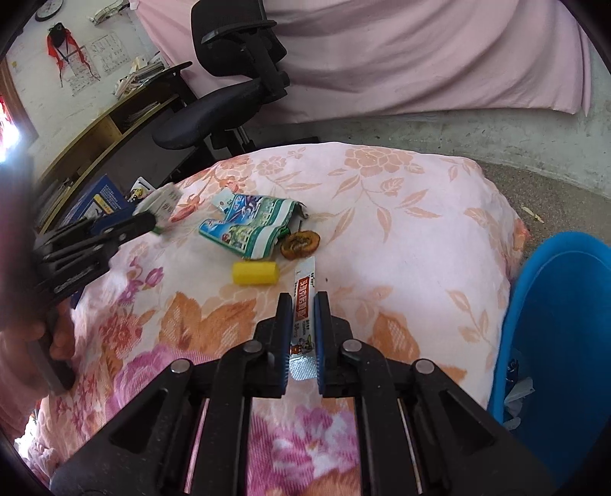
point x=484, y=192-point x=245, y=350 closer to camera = point x=245, y=350
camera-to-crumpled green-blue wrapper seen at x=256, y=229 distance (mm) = 156
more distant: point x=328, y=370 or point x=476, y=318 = point x=476, y=318
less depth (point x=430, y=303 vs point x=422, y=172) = point x=430, y=303
